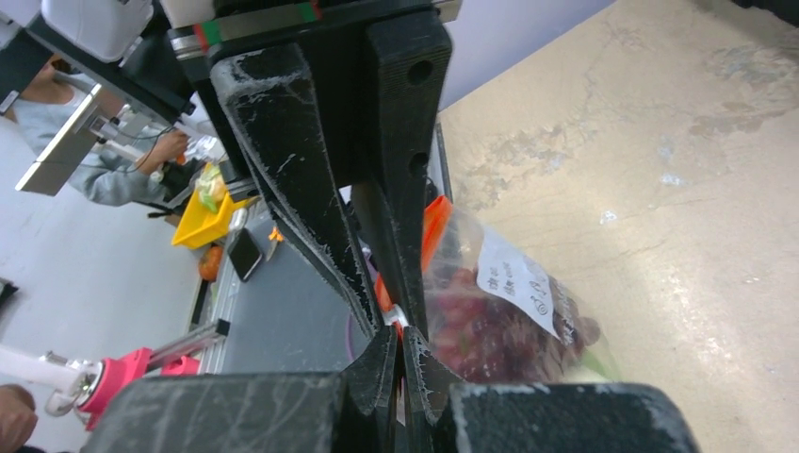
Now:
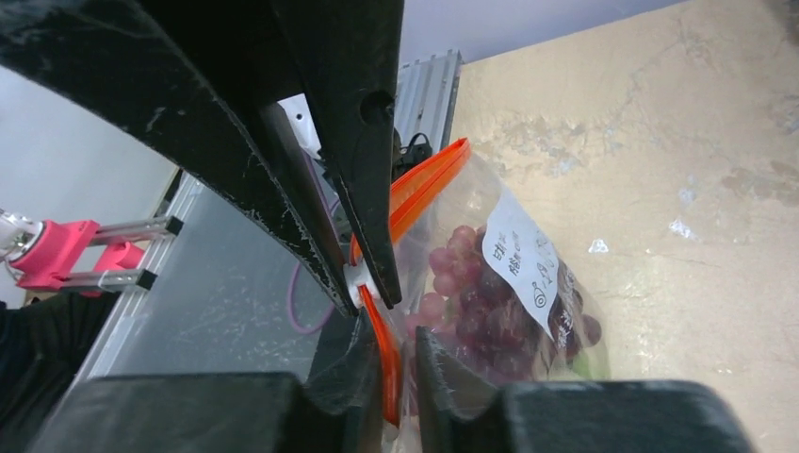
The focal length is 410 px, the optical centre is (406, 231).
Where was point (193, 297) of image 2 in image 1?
hidden
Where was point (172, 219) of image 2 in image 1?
[220, 321]
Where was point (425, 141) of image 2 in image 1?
[430, 181]
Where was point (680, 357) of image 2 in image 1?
[711, 282]
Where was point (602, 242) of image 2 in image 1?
[609, 212]
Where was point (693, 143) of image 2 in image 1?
[654, 110]
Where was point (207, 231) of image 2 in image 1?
[254, 322]
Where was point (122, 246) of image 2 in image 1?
[178, 363]
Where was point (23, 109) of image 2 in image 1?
[51, 274]
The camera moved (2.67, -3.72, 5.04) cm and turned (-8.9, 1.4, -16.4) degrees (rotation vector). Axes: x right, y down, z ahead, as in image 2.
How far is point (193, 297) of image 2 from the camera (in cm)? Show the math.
In image 1: hidden, so can't triangulate
Depth ~ 63.5 cm
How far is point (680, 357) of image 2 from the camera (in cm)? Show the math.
In image 1: (711, 282)
Lens distortion: small
With the camera's turn undone = (711, 282) rotated by (8.9, -1.4, 16.4) degrees = (672, 298)
Parallax in y = 298 - 357 = -59 px
Pixels from centre = 298 - 231 = 67 px
Depth = (focal length * move down - pixels from centre * move ahead) / parallax = (410 * (-3.72) - 67 * 5.04) / (-59) = (-1525.2 - 337.68) / (-59) = -1862.88 / (-59) = 31.6 cm
